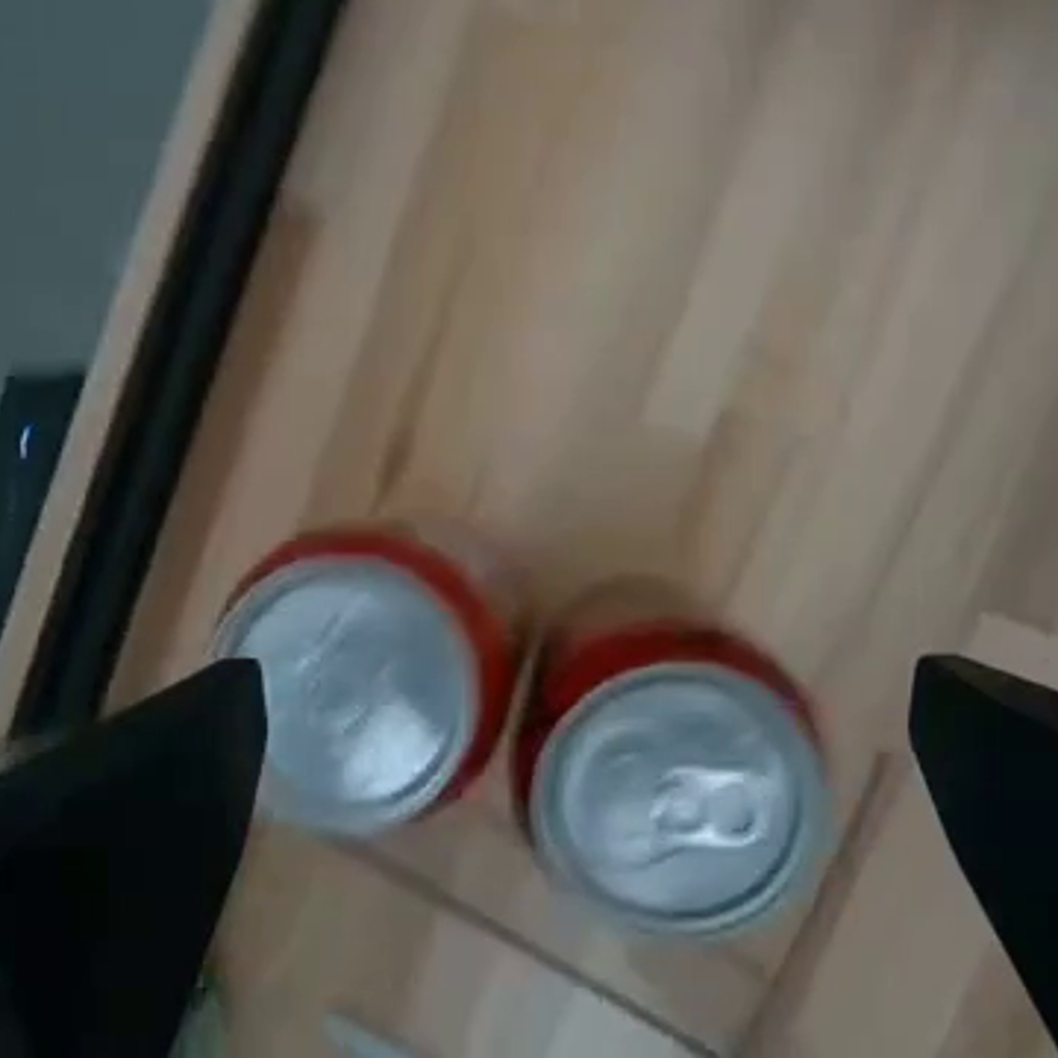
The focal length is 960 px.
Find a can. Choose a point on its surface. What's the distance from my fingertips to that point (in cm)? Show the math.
Where the fingertips would meet: pixel (580, 704), depth ≈ 11.0 cm
Can: pixel (671, 794), depth ≈ 17.9 cm
Ahead = object depth - fingertip depth = 17.9 - 11.0 = 6.9 cm
Right of the fingertips ≈ 2.4 cm
Down from the fingertips ≈ 2.9 cm
Distance = √(ahead² + right² + down²) = √(6.9² + 2.4² + 2.9²) = 7.9 cm
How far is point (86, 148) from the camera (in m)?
1.133
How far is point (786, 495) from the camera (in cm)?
29.3
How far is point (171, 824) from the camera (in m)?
0.083
